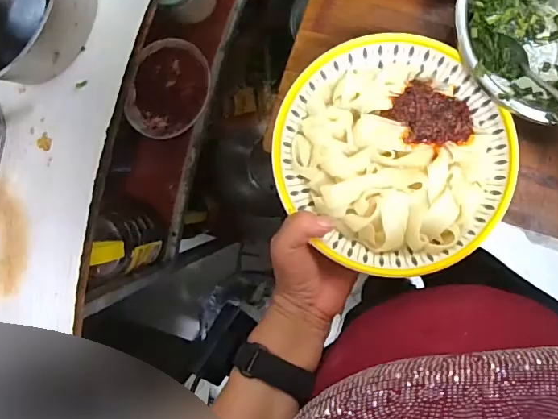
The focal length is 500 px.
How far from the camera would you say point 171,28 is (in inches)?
30.53

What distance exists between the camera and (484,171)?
1.287ft

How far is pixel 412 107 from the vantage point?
15.46 inches

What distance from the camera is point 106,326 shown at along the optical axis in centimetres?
80.9

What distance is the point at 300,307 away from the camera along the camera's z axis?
0.392 meters

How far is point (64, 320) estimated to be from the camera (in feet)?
1.329

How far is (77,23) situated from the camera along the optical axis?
363 mm
